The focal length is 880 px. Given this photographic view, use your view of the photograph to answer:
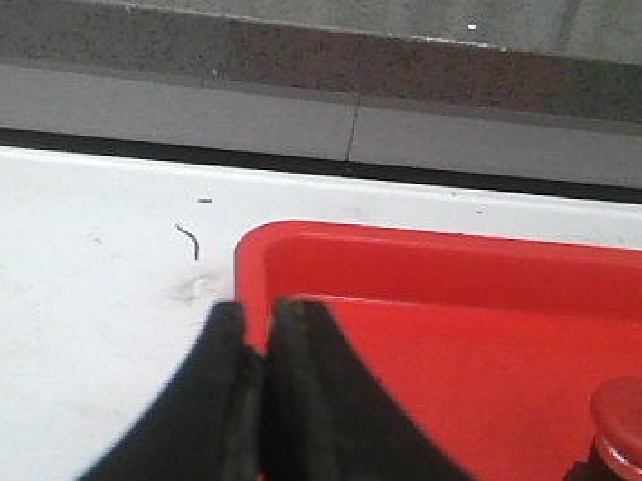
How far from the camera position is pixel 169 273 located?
0.44 metres

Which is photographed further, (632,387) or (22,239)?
(22,239)

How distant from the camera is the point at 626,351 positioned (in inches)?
17.74

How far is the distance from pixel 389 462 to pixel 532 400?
0.34m

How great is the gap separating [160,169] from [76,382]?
7.59 inches

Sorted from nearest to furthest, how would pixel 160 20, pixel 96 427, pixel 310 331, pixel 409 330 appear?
pixel 310 331
pixel 96 427
pixel 409 330
pixel 160 20

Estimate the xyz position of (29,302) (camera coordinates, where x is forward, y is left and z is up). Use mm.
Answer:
(405, 134, -29)

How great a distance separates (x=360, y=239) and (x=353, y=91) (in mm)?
129

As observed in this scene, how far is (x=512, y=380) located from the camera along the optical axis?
0.42 meters

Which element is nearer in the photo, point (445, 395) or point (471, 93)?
point (445, 395)

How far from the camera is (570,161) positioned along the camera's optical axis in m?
0.58

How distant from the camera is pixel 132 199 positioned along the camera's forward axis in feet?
1.63

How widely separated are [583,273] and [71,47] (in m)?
0.31

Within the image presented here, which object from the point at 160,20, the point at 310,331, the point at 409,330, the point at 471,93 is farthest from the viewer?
the point at 471,93

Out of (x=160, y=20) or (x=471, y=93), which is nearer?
(x=160, y=20)

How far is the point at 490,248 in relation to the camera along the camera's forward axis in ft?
1.48

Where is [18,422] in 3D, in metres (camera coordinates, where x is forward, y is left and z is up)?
(0.345, 0.116, -0.070)

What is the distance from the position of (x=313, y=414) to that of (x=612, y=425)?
20.9 cm

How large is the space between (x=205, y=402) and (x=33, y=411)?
28.1cm

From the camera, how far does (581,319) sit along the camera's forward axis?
464 mm

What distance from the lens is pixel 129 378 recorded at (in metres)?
0.38

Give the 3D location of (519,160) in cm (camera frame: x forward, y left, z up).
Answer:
(57.7, -12.8, 5.2)

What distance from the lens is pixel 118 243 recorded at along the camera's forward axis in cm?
45.8
